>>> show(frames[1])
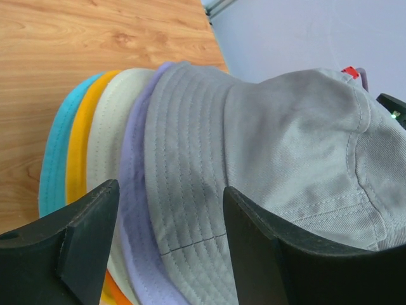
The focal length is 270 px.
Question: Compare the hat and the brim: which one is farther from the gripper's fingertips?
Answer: The hat

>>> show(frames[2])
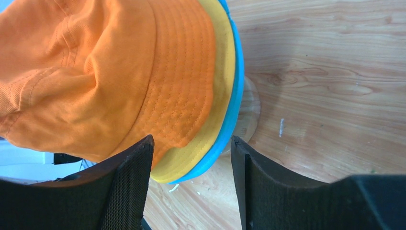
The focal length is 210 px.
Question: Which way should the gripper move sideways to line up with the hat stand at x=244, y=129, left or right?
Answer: Right

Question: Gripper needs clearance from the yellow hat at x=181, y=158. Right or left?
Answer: Right

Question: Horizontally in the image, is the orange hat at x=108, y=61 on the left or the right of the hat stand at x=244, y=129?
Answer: Left

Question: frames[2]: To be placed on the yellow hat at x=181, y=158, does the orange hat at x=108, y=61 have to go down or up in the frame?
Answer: Down

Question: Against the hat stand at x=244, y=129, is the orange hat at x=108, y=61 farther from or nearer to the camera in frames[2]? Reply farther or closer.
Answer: Closer

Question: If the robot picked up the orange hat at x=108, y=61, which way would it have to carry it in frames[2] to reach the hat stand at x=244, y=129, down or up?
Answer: Down

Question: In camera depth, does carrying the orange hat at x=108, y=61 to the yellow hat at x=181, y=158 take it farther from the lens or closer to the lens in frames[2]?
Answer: Farther

